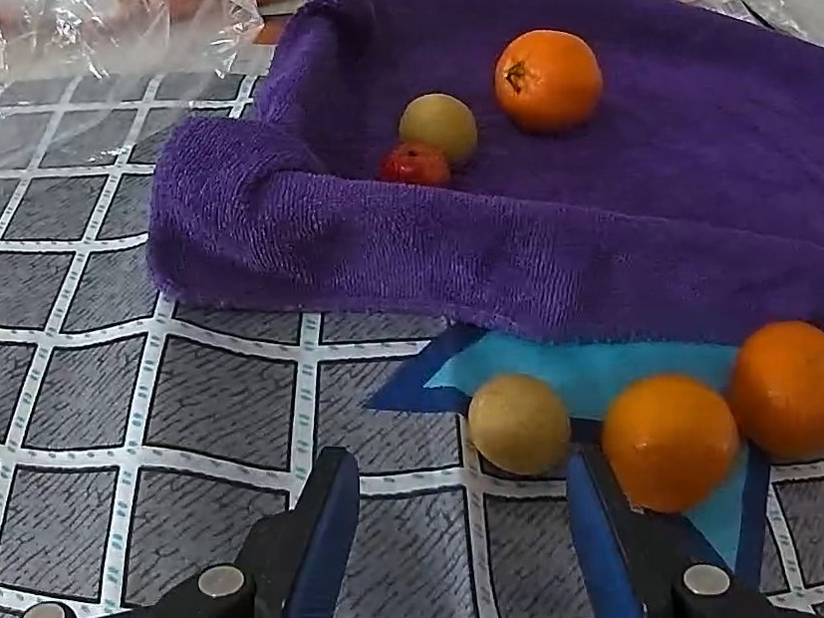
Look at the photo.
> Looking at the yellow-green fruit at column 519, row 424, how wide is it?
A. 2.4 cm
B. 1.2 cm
A
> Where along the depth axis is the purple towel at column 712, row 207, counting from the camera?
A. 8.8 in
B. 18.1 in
A
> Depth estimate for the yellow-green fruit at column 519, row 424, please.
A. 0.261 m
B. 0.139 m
B
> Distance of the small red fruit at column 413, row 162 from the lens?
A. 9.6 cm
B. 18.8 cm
B
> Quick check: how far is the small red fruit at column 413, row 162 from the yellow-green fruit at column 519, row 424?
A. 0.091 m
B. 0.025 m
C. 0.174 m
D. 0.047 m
A
